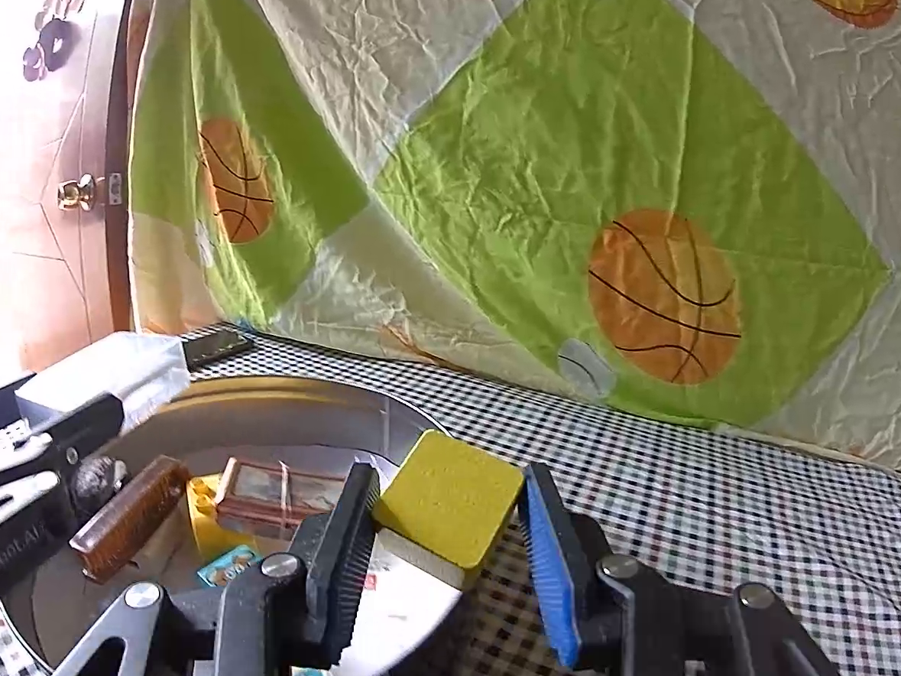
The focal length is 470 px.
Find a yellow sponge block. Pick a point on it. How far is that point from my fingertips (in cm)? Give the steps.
Where the fingertips would meet: pixel (449, 484), depth ≈ 12.9 cm
Yellow sponge block: pixel (448, 492), depth ≈ 10.8 cm
Forward = object depth - fingertip depth = 10.8 - 12.9 = -2.1 cm
Right of the fingertips ≈ -0.1 cm
Down from the fingertips ≈ -0.4 cm
Straight-line distance = sqrt(forward^2 + right^2 + down^2) = sqrt((-2.1)^2 + (-0.1)^2 + (-0.4)^2) = 2.1 cm
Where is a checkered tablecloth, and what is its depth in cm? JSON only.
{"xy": [785, 516], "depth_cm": 29.6}
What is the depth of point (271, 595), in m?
0.07
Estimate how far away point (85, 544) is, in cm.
16.0
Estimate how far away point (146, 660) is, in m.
0.05
